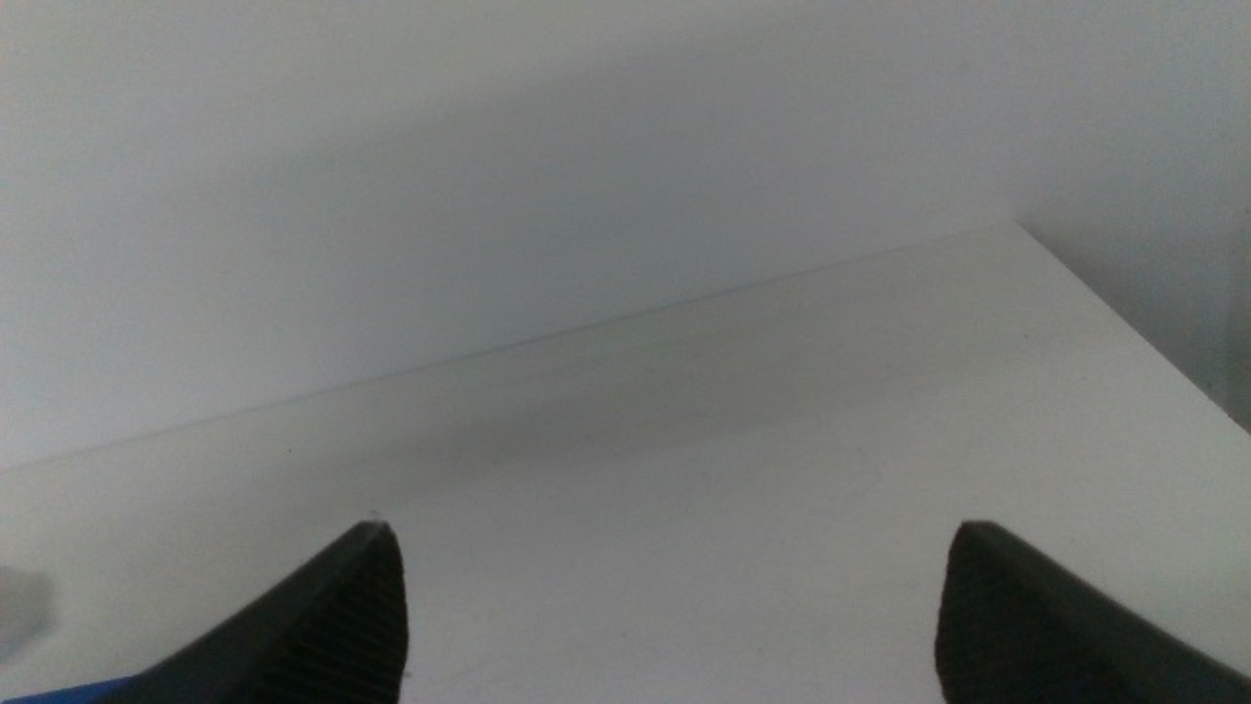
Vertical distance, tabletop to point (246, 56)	247 mm
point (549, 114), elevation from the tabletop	159 mm
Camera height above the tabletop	259 mm
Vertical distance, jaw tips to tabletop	178 mm
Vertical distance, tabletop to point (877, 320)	0 mm
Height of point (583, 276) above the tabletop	42 mm
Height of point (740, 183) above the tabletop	79 mm
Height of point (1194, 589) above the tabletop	0 mm
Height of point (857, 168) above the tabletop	67 mm
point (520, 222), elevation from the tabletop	93 mm
